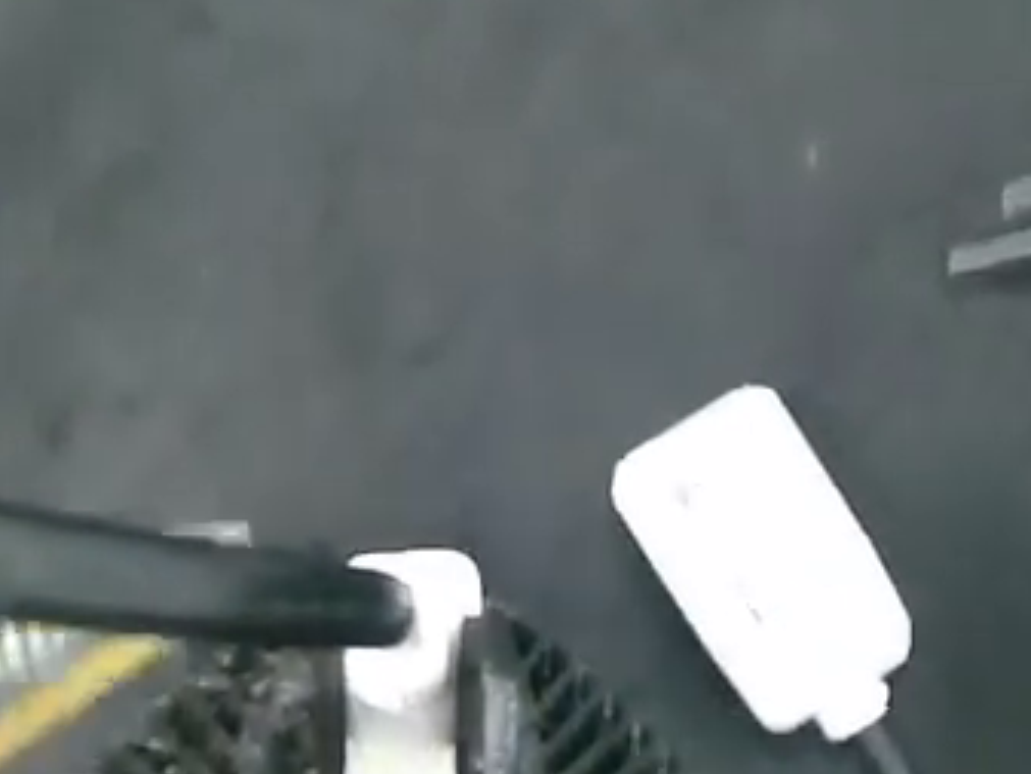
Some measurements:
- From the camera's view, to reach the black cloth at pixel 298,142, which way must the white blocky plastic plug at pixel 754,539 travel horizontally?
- Left
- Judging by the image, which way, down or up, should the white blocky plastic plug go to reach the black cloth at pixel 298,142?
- Up
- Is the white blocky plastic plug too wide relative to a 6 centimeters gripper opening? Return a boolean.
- False
